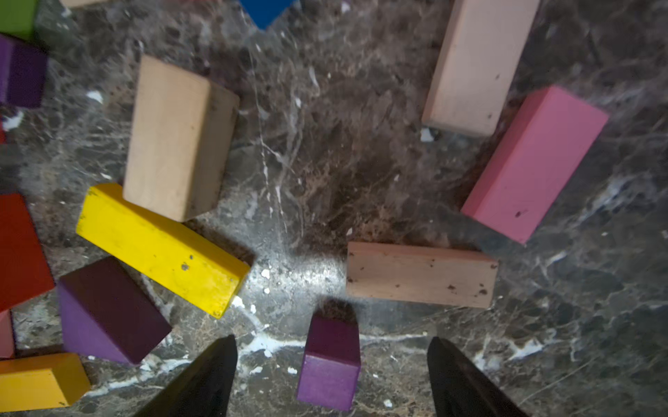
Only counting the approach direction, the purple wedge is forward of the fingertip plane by 3.2 centimetres.
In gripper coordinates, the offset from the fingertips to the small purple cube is 0.1 centimetres left, 2.6 centimetres down and 1.2 centimetres forward.
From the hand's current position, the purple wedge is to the left.
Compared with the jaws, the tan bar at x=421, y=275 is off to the right.
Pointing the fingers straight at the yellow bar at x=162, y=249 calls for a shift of 9.3 centimetres left and 1.5 centimetres up.
